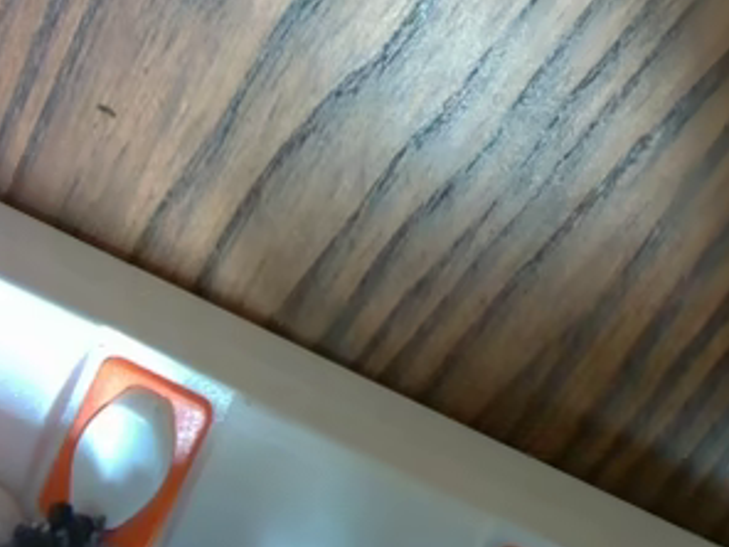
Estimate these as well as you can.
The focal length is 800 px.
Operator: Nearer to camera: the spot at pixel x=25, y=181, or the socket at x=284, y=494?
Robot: the socket at x=284, y=494
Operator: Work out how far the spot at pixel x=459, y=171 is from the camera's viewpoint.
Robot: 10.5 cm
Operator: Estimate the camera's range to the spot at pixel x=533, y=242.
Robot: 10.5 cm
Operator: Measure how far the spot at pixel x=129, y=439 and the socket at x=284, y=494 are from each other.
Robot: 2.0 cm
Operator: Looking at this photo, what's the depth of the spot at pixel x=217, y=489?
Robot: 10.3 cm
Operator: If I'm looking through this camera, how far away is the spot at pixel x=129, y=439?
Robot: 10.5 cm
